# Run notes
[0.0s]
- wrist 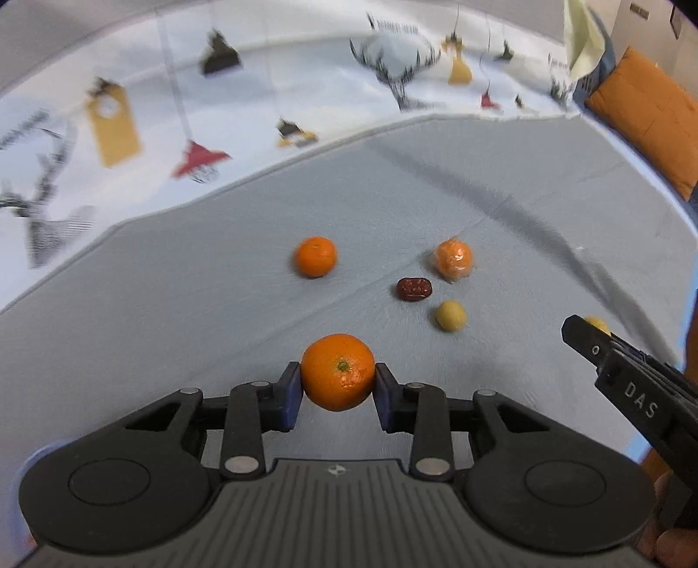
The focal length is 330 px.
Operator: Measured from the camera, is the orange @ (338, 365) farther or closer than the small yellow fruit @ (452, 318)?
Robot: Closer
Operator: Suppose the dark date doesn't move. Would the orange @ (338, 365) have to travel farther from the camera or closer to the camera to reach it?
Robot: Farther
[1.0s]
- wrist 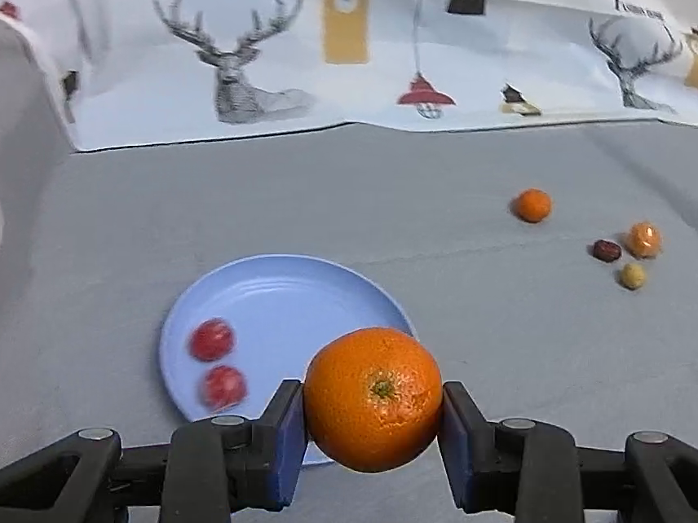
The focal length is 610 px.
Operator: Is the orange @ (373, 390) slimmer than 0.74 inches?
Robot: No
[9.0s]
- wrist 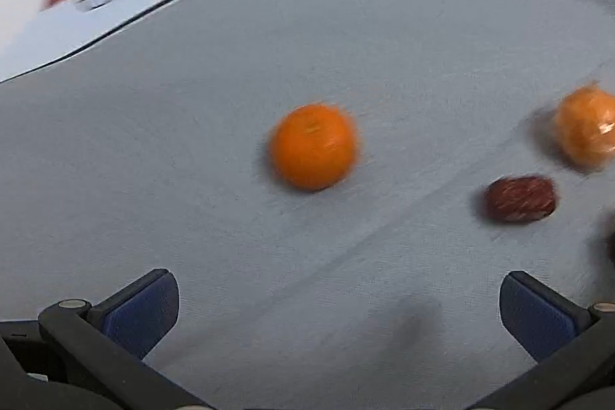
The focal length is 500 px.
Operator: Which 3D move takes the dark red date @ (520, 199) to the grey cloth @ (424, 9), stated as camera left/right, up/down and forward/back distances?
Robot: 1.1 inches to the left, 4.1 inches up, 3.0 inches forward
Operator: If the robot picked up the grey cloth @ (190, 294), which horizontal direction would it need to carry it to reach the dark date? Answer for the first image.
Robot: Right
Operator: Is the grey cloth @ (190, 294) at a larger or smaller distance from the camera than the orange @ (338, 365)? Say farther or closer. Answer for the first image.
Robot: Farther
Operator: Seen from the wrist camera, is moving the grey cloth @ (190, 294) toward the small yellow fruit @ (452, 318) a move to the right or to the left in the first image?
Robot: Right
